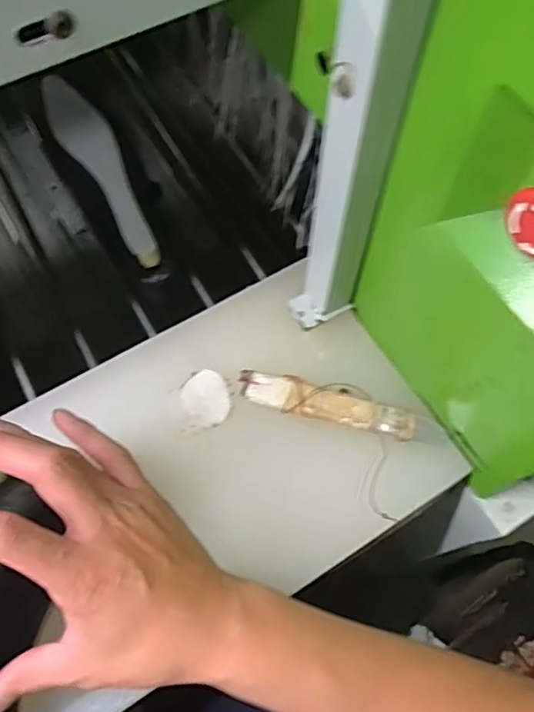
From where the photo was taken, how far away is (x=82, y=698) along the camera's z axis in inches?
14.63

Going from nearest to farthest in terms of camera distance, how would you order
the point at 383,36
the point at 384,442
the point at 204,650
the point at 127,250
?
the point at 383,36, the point at 204,650, the point at 384,442, the point at 127,250

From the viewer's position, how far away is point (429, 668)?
30.7cm

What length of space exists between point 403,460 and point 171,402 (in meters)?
0.192

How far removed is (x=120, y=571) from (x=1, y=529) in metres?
0.062

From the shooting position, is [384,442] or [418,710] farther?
[384,442]

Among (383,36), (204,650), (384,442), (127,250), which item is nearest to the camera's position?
(383,36)

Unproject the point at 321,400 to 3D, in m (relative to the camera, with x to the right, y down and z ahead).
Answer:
(0.044, 0.036, 0.454)

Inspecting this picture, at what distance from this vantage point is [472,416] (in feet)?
1.452

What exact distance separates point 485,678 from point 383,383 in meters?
0.227

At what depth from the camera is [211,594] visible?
1.013 feet

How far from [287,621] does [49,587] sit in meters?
0.128

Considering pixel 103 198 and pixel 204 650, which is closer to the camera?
pixel 204 650

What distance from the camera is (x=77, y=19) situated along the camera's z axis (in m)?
0.271

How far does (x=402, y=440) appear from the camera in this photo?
44.3 cm

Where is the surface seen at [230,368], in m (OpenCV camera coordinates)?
(-0.031, 0.011, 0.479)

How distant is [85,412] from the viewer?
43.9 cm

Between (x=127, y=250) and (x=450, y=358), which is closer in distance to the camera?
(x=450, y=358)

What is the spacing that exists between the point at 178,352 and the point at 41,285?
0.236m

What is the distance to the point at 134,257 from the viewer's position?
1.811 ft

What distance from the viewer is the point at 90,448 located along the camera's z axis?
1.138 feet

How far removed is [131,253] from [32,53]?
280 millimetres

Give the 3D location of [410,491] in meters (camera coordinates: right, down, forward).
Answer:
(0.111, 0.105, 0.435)
